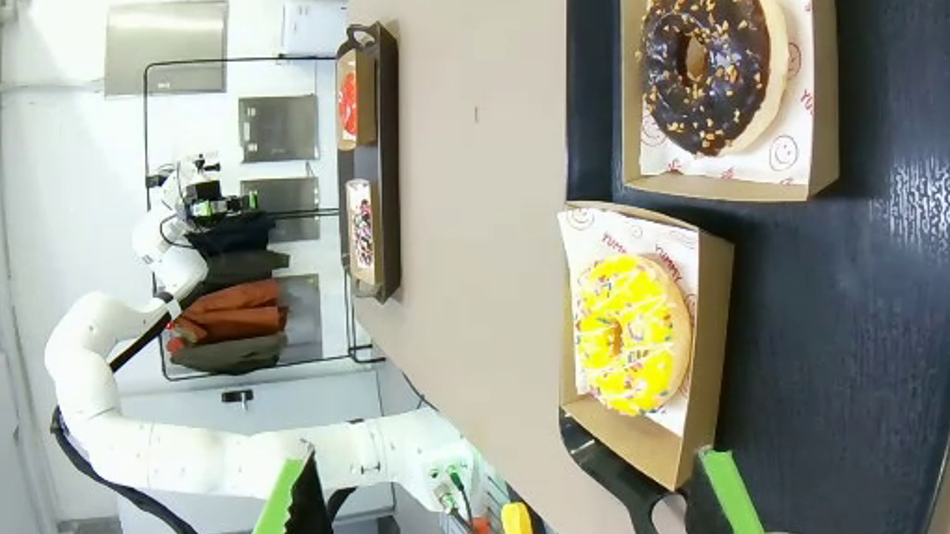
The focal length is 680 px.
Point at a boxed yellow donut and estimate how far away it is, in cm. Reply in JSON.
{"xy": [649, 276], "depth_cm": 36.5}
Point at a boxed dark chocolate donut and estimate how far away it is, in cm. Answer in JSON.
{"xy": [727, 114], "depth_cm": 29.0}
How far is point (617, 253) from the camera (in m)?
0.393
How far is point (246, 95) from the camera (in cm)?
391.0
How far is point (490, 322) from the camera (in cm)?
65.6
